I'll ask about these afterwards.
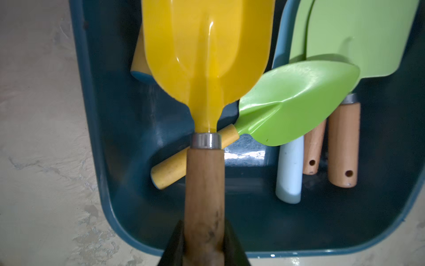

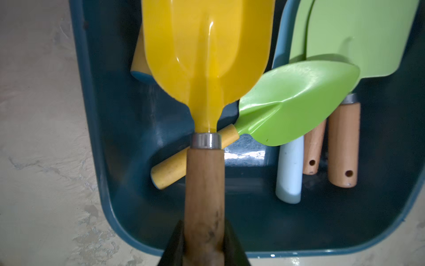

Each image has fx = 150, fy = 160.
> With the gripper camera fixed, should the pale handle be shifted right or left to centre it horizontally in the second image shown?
left
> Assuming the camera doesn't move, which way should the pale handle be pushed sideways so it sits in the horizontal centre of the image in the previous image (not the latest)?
left
